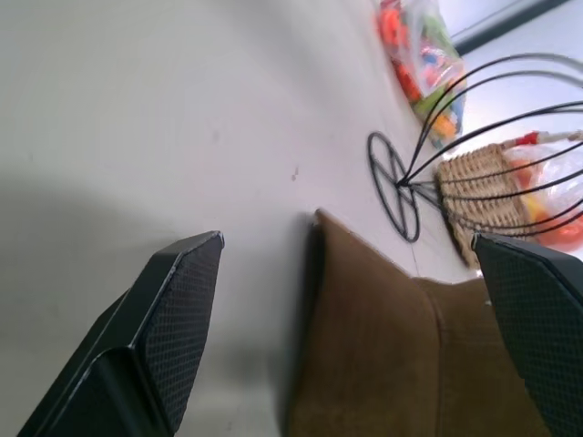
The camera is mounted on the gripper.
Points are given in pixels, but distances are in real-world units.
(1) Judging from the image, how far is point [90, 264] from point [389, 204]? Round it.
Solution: 0.28 metres
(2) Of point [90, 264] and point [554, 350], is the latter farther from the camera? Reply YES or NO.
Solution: NO
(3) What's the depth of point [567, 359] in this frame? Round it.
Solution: 0.06 metres
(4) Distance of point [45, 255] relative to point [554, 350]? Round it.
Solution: 0.11 metres
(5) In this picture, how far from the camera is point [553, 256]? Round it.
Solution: 0.07 metres
